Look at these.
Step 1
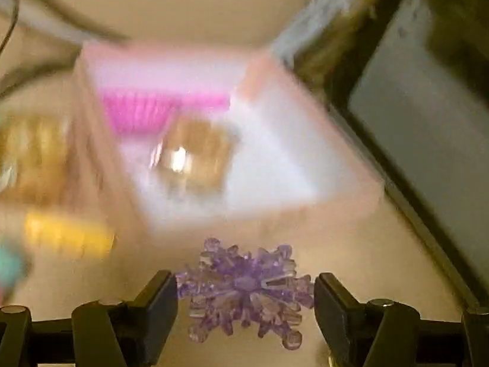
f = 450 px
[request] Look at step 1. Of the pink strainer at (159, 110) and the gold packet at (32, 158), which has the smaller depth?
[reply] gold packet
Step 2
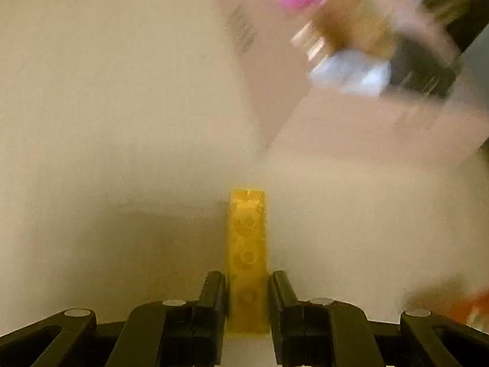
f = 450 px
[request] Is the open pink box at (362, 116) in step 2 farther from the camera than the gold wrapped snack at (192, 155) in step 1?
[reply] no
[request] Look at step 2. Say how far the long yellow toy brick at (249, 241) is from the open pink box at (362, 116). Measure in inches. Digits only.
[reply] 5.6
